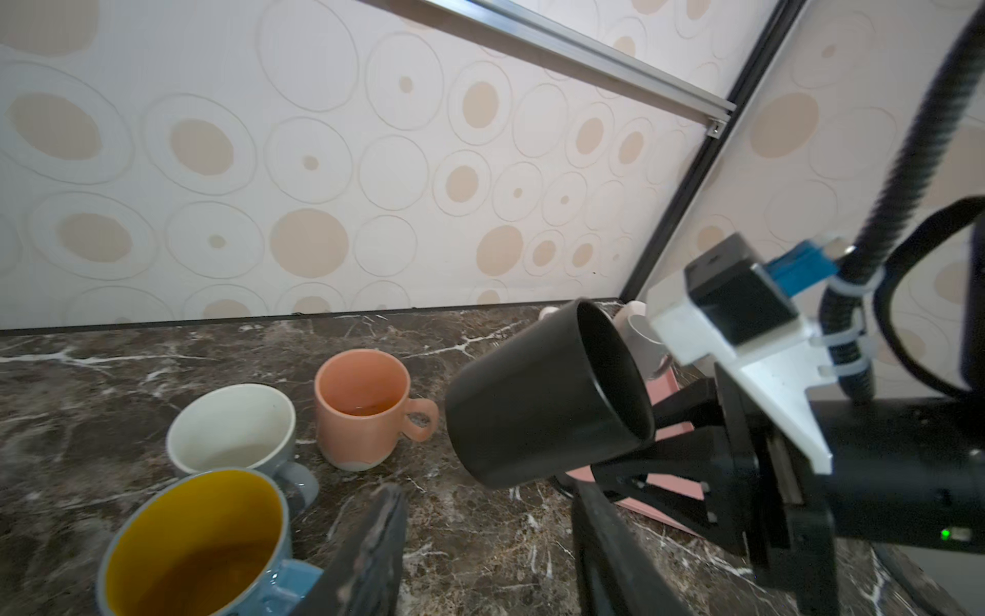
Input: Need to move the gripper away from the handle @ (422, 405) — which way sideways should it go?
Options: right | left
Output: right
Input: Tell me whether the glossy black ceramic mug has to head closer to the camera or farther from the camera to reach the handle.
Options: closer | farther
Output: farther
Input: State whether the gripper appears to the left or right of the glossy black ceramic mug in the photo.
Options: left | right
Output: left
